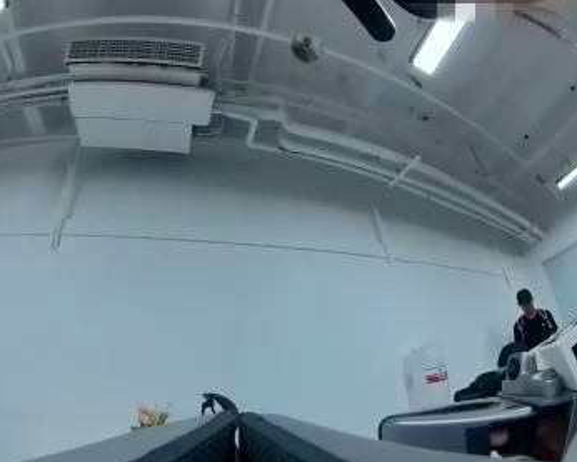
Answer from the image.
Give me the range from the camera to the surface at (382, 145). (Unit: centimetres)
212.2 centimetres.
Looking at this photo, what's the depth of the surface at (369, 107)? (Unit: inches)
109.3 inches.
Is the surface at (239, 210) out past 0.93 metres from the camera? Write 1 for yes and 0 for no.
1
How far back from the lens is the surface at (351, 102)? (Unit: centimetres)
269.4 centimetres.
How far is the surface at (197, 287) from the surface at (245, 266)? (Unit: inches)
14.4 inches.
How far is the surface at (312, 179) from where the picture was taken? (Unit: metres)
2.498 metres.
